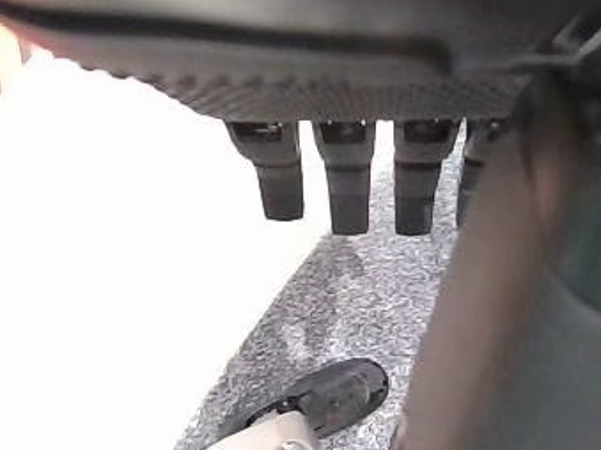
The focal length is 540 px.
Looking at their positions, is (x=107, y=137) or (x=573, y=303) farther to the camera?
(x=107, y=137)

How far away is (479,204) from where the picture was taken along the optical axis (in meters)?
0.075

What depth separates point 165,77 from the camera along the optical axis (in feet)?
0.233

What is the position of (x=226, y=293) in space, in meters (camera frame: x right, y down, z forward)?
(-0.086, 0.082, 0.659)

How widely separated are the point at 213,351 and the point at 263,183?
0.517 metres

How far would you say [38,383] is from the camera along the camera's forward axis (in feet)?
2.131

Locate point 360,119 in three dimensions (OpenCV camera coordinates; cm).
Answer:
(0.9, -1.6, 8.4)

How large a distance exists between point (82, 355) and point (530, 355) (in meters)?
0.662

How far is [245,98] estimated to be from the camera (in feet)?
0.255

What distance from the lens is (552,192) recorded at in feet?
0.194

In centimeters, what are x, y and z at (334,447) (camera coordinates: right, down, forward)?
(3.8, 25.2, 60.1)

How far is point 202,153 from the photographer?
2.316 ft

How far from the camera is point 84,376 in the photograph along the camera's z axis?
25.50 inches

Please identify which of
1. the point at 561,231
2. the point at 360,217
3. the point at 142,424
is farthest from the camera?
the point at 142,424

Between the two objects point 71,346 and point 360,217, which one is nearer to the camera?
point 360,217

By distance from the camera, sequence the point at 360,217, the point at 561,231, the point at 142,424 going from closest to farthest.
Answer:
the point at 561,231 → the point at 360,217 → the point at 142,424

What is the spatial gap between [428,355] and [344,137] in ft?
0.229

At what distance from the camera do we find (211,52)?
0.065 meters

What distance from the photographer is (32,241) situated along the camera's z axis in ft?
2.284

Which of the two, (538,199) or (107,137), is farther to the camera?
(107,137)

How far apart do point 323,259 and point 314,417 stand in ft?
0.603

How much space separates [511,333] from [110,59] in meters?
0.059

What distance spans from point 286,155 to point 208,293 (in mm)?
534
